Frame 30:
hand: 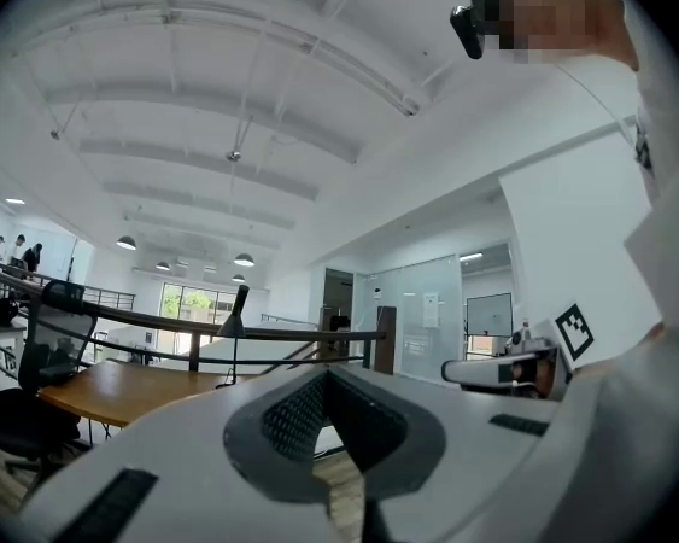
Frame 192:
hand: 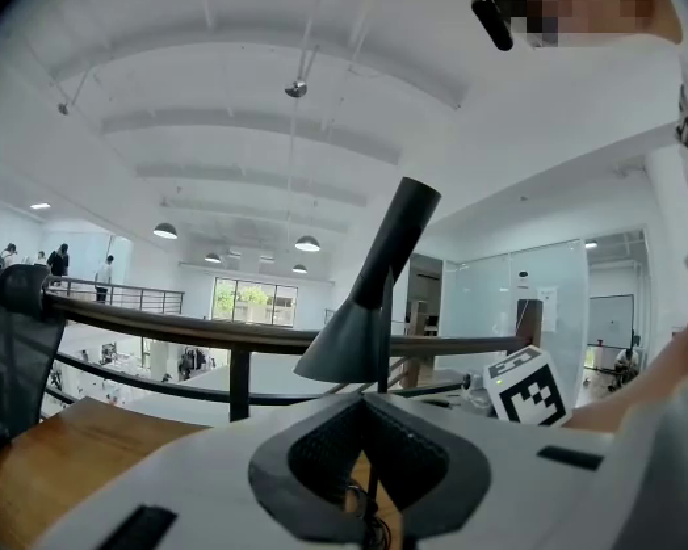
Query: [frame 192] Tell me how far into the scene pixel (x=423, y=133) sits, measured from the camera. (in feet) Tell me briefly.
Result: Measured from the camera, pixel (x=423, y=133) is 8.6 feet away.
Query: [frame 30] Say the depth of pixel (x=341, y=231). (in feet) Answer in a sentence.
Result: The distance from the camera to pixel (x=341, y=231) comes out to 9.1 feet.
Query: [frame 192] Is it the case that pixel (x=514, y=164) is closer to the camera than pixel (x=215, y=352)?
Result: yes
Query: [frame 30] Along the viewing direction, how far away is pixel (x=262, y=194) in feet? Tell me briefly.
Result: The z-distance from the camera to pixel (x=262, y=194) is 13.1 feet.
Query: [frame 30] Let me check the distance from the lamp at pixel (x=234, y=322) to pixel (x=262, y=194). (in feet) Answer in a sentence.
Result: A straight line from the lamp at pixel (x=234, y=322) to pixel (x=262, y=194) would be 13.5 feet long.
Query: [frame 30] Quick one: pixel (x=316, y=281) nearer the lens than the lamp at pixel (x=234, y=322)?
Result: no
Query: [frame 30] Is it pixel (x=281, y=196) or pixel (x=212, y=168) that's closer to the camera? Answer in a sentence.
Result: Between pixel (x=281, y=196) and pixel (x=212, y=168), the one that comes first in depth is pixel (x=212, y=168).
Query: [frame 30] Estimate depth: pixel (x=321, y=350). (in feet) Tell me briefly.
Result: The depth of pixel (x=321, y=350) is 9.8 feet.
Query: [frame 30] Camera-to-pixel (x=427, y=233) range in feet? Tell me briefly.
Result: Looking through the camera, pixel (x=427, y=233) is about 12.1 feet away.
